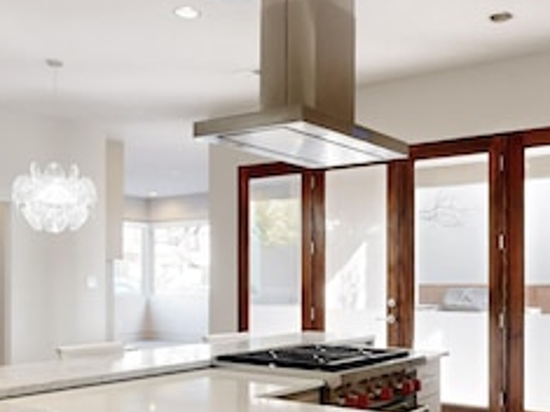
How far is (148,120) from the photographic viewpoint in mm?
7615

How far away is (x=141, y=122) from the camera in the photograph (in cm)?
772

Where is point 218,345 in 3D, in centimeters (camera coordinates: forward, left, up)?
(344, 28, -74)

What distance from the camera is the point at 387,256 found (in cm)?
563

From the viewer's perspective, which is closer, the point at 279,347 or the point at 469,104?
the point at 279,347

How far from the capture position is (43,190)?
214 inches

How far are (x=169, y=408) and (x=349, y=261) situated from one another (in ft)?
13.5

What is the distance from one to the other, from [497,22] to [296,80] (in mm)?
2259

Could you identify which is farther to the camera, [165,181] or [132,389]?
[165,181]

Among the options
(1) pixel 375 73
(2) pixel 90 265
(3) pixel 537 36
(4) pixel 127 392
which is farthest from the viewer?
(2) pixel 90 265

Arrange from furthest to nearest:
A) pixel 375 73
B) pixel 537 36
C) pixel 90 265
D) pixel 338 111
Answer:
pixel 90 265 > pixel 375 73 > pixel 537 36 > pixel 338 111

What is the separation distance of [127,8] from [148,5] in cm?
15

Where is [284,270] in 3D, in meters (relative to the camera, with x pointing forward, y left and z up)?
(6.48, -0.12, -0.66)

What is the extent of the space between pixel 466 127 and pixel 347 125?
281cm

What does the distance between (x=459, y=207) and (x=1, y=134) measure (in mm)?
4640

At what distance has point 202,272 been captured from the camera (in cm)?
1304

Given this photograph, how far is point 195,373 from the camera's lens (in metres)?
2.70

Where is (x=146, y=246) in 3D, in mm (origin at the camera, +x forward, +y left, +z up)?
(13708, 2539, -897)

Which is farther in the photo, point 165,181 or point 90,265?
point 165,181

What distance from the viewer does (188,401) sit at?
207 cm

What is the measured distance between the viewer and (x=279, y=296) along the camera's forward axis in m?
6.51

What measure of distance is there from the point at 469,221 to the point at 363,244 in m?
1.03

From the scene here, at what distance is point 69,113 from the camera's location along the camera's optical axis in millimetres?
7425
